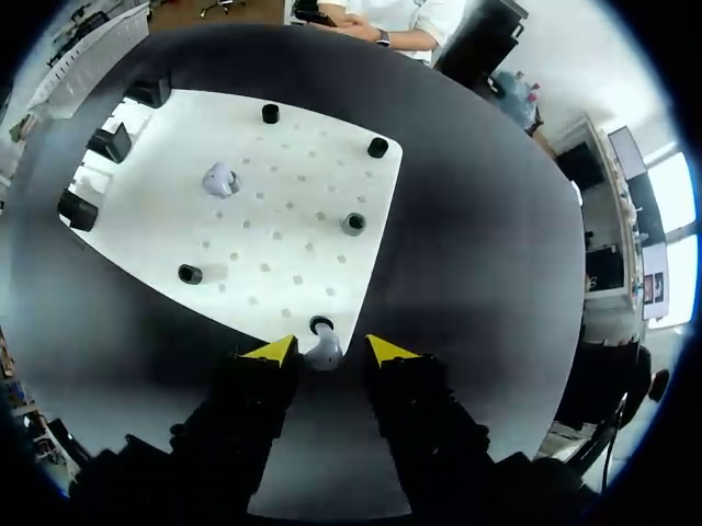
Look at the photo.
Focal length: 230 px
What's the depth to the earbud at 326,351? 9.4 cm.
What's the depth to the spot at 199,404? 11.0 cm.
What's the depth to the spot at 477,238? 16.5 cm.
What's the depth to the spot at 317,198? 14.0 cm.
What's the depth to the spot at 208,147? 13.2 cm.
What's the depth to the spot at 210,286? 11.9 cm.
